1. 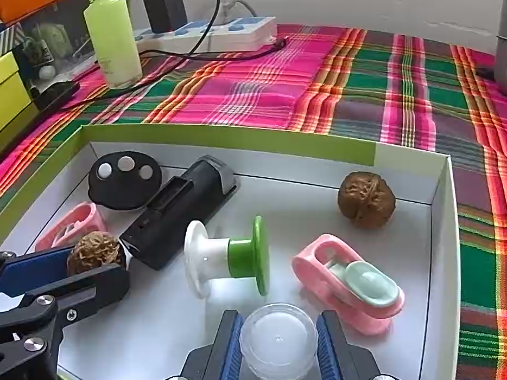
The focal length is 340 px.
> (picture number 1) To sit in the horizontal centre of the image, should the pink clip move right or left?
right
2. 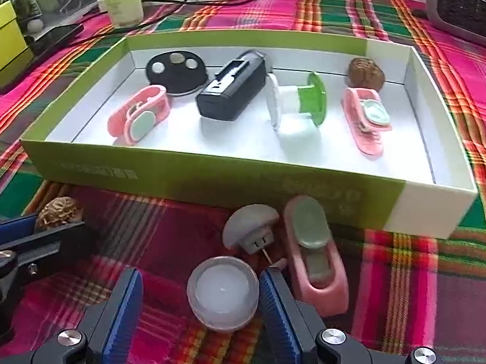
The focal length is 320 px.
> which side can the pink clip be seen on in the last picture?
left
